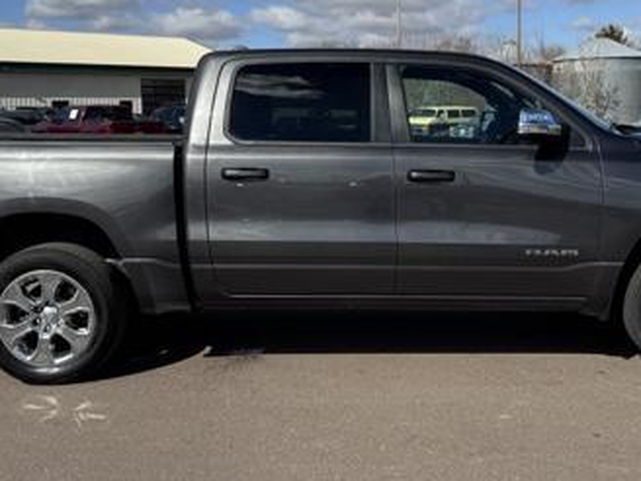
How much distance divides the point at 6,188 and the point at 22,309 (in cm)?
72

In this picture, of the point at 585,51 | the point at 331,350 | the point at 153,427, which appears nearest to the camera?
the point at 153,427

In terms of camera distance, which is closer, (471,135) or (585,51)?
(471,135)

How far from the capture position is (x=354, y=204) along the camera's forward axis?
14.9ft

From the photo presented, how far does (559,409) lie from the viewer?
4.22 metres

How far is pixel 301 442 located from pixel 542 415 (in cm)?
128

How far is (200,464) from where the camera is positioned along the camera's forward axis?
12.3ft

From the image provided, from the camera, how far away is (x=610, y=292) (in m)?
4.60

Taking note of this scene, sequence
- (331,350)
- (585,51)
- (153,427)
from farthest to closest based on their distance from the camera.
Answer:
(585,51) > (331,350) > (153,427)

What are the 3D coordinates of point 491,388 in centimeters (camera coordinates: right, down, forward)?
(99, 84, 454)

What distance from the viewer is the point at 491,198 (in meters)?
4.48

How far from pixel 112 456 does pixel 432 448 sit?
59.6 inches

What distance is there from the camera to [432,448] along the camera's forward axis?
3808mm

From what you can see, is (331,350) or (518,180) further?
(331,350)

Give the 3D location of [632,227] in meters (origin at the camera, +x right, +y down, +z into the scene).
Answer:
(1.82, -0.08, 4.48)

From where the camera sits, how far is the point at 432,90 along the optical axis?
15.4ft

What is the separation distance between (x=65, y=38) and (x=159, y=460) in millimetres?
56778

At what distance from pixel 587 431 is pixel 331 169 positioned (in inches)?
76.7

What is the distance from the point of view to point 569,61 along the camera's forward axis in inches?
1569

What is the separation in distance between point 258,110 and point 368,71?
701mm

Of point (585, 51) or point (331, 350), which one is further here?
point (585, 51)

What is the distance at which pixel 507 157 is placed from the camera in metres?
4.49

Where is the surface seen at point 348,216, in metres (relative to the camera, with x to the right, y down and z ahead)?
(0.17, -0.15, 4.56)
